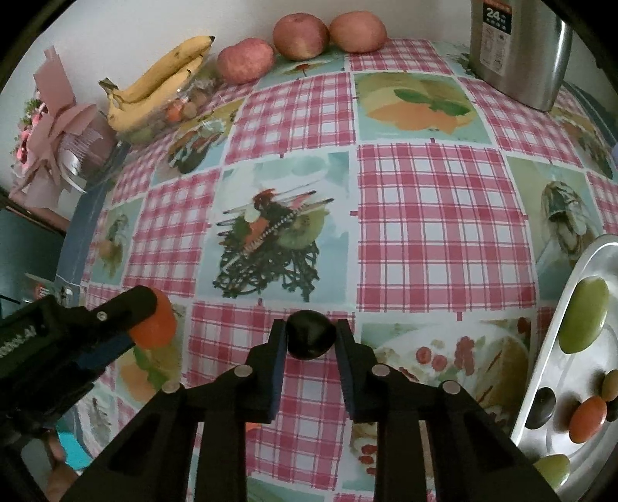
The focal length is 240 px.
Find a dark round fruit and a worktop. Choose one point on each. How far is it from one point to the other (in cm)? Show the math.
Dark round fruit: at (311, 334), depth ~ 11.5 cm
Worktop: at (444, 216), depth ~ 13.0 cm
Difference across the image ~ 10.7 cm
Depth difference = 13.0 - 11.5 = 1.5 cm
Straight-line distance = sqrt(difference across the image**2 + depth difference**2) = sqrt(10.7**2 + 1.5**2) = 10.8 cm
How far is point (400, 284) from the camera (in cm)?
13.0
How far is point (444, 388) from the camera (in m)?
0.063
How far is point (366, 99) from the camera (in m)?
0.175
